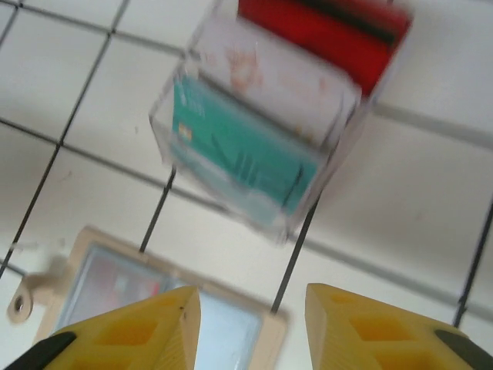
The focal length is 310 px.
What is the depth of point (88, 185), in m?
0.23
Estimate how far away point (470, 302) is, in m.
0.17
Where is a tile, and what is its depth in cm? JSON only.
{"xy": [48, 55], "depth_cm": 25.3}
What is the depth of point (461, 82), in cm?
19.4
